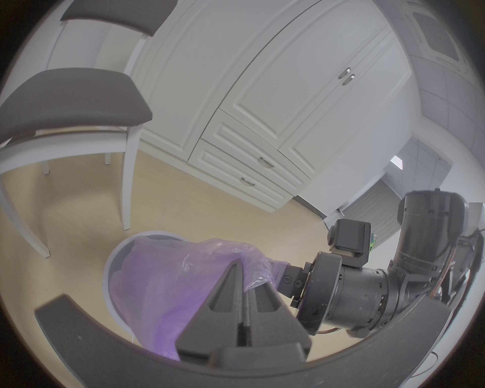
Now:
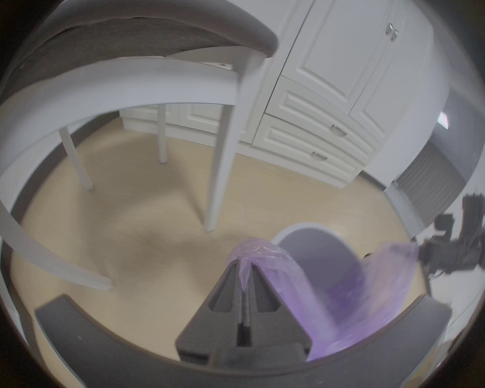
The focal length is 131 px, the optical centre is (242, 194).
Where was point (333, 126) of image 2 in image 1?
[261, 158]
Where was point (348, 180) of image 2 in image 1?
[276, 206]
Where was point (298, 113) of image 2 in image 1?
[229, 143]
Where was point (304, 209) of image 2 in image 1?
[219, 226]
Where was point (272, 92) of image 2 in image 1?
[209, 121]
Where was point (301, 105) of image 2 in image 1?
[233, 137]
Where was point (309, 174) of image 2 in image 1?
[238, 196]
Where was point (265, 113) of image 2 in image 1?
[201, 138]
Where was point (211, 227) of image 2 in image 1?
[127, 226]
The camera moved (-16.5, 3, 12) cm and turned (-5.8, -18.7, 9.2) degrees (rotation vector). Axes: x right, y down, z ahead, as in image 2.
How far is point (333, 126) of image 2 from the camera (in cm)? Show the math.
Same point in image 1: (261, 158)
Lens distortion: too large to triangulate
Estimated depth ≈ 53.5 cm
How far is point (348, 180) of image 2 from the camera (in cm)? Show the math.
Same point in image 1: (276, 206)
Lens distortion: too large to triangulate
Estimated depth ≈ 79.9 cm
